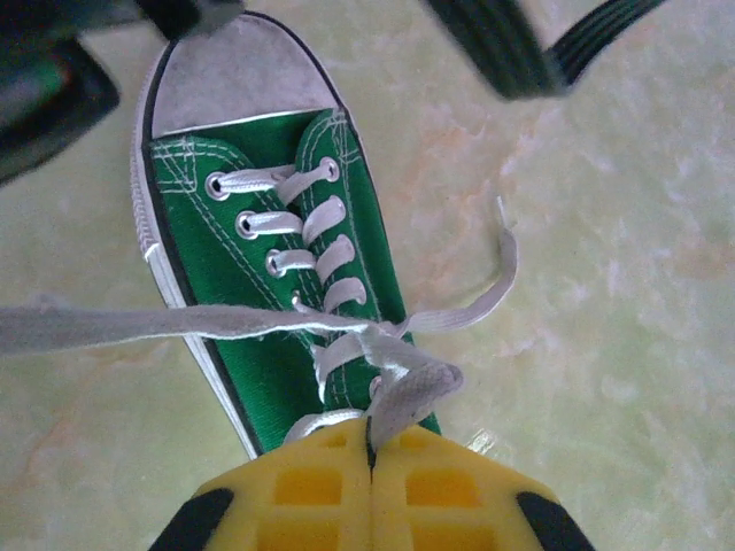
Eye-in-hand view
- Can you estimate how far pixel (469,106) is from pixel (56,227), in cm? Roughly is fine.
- 21cm.
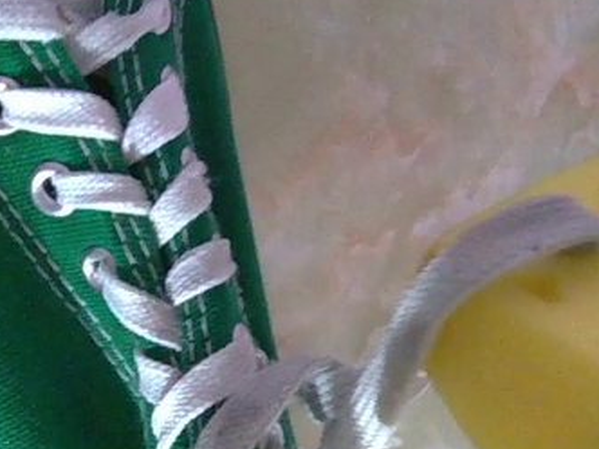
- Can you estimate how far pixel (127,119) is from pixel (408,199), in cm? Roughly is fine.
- 14cm.
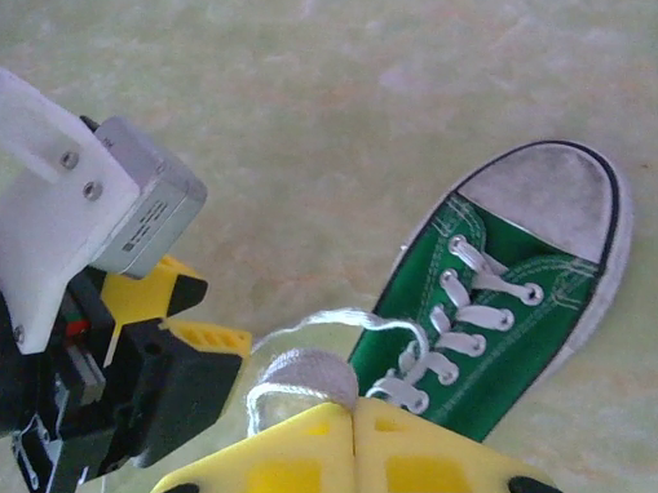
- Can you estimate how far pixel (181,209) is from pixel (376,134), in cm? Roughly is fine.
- 16cm.
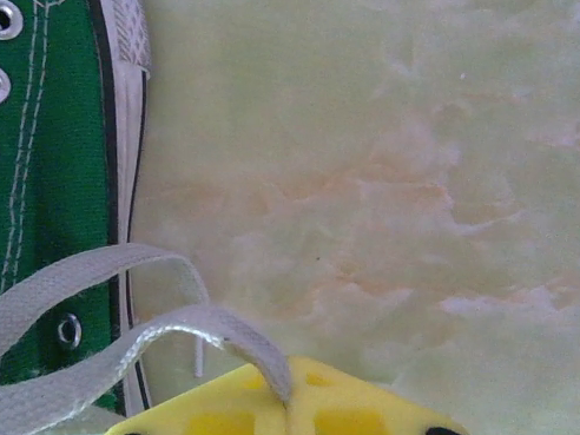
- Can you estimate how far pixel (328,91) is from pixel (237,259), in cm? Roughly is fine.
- 6cm.
